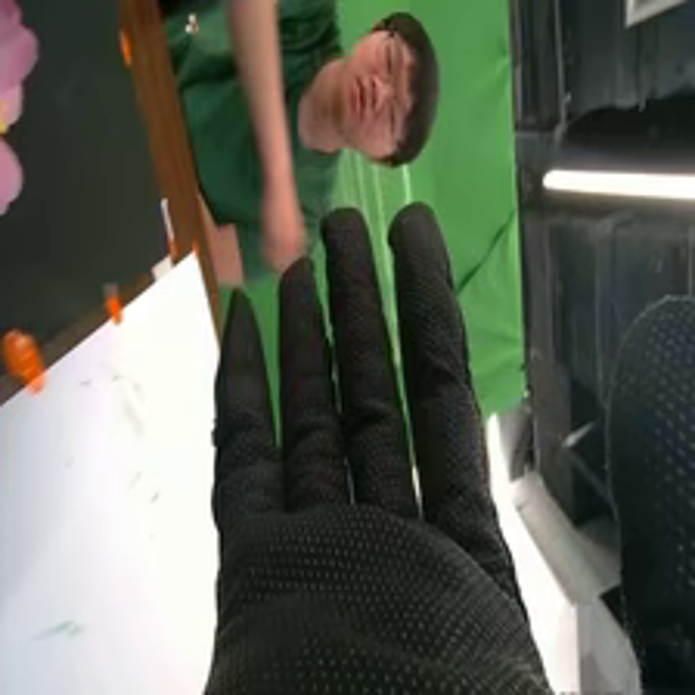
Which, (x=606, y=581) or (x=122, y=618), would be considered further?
(x=606, y=581)

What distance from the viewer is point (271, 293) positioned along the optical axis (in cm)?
143.4

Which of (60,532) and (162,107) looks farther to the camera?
(162,107)

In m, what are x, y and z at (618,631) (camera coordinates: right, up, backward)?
(2.190, -1.317, -2.840)

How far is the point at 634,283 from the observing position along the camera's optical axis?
242.5cm

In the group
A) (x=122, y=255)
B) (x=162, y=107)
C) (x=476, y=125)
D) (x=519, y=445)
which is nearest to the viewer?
(x=122, y=255)

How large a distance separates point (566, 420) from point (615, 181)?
185.7cm

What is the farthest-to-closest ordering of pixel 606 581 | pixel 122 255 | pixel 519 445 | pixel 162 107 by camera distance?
pixel 519 445 → pixel 606 581 → pixel 162 107 → pixel 122 255

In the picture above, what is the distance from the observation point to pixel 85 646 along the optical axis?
19.0cm

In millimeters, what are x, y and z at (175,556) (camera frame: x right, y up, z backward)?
(-148, -100, -293)

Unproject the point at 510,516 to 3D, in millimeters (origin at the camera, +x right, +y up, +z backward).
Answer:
(1875, -1136, -4110)

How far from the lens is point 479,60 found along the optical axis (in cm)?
153.5

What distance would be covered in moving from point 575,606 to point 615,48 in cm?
260.8

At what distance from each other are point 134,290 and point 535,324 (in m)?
4.059

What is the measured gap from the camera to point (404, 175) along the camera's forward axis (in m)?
1.569

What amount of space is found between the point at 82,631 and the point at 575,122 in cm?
328.1

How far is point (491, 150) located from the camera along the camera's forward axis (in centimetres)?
162.2

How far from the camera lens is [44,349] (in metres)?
0.194

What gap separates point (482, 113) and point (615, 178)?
1.154 m

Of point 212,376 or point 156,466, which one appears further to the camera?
point 212,376

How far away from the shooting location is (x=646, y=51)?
200.2 centimetres

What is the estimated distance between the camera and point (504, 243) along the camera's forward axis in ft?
5.639

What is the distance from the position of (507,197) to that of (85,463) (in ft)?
5.863
